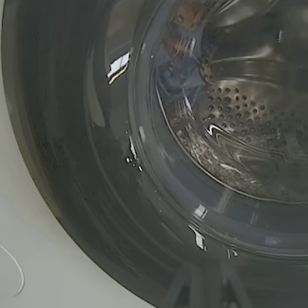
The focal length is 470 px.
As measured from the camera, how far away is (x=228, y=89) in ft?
1.384

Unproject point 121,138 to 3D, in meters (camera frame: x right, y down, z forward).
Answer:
(-0.028, -0.013, 0.420)

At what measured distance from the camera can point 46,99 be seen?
402 millimetres

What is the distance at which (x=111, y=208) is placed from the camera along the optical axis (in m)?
0.437

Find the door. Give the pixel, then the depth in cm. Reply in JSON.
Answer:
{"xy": [67, 98], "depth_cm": 39.9}

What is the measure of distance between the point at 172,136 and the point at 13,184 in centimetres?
17.9

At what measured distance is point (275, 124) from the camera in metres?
0.420

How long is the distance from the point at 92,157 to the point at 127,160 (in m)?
0.031

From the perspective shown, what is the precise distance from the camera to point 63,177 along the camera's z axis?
16.87 inches

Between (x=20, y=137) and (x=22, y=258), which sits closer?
(x=20, y=137)

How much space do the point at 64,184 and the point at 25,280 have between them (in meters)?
0.200

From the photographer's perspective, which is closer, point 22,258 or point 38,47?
point 38,47

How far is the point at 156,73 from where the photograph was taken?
1.387 feet

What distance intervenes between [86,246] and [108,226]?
0.033 meters

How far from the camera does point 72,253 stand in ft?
1.738

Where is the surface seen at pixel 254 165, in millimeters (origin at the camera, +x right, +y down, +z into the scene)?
(96, 12, 441)

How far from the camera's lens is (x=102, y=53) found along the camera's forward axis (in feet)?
1.269
